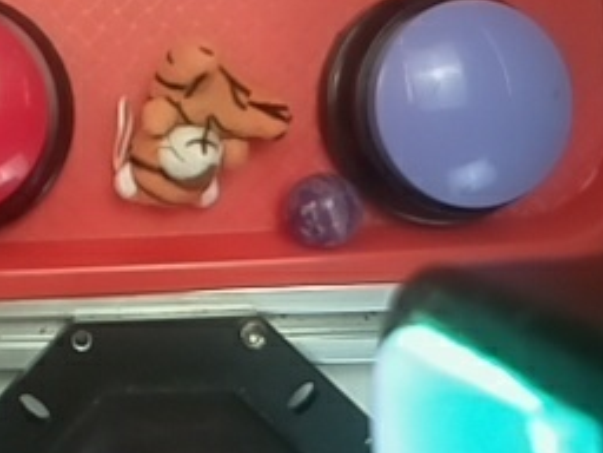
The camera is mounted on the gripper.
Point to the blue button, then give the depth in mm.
<467, 97>, 274 millimeters
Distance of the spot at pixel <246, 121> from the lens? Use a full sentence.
The image puts the spot at pixel <246, 121> at a depth of 263 millimeters.
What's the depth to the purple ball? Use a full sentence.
The purple ball sits 276 millimeters from the camera.
